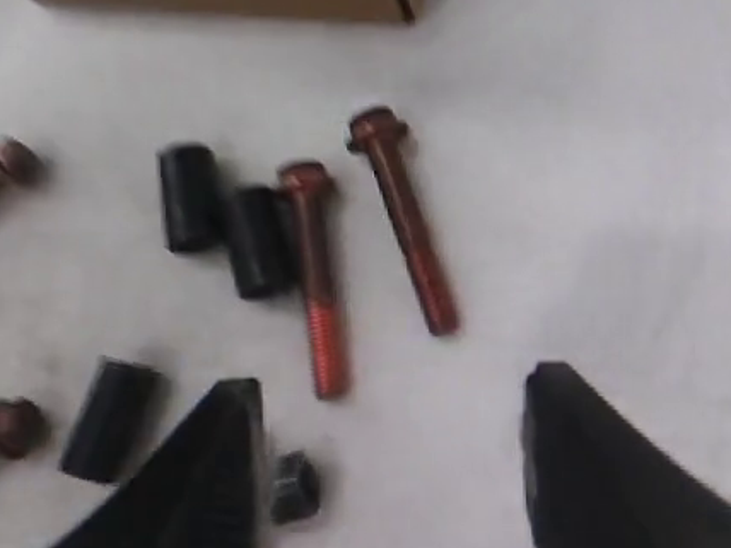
From the camera's point of view, is the surface at (x=58, y=393) or the surface at (x=429, y=540) farther away?
The surface at (x=58, y=393)
From the camera's point of view, is the surface at (x=53, y=294) or the surface at (x=680, y=28) farther away?
The surface at (x=53, y=294)
From the camera's point of view, is the surface at (x=272, y=453) or the surface at (x=106, y=205) farther away?
The surface at (x=106, y=205)
